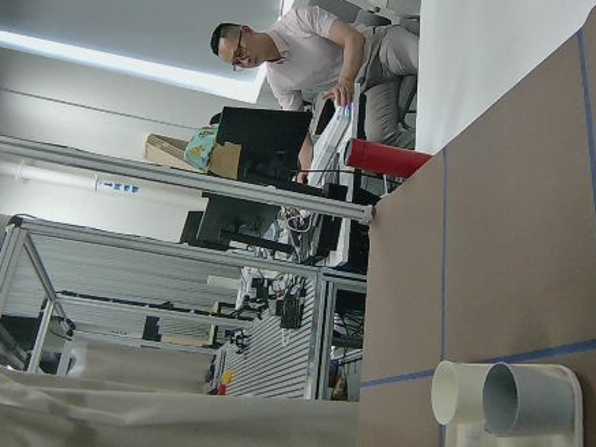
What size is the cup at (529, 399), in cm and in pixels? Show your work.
True size ≈ 9.7 cm
Endpoints: (483, 399), (573, 399)
Size in pixels = 573 - 483 = 90 px
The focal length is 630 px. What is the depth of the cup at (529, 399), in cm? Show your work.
Depth = focal length * true size / size in pixels = 630 * 9.7 / 90 = 67.9 cm
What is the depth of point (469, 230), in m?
1.022
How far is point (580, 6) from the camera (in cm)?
103.0
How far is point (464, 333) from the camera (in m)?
0.968
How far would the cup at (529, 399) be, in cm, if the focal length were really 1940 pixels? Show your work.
Depth = focal length * true size / size in pixels = 1940 * 9.7 / 90 = 209.1 cm
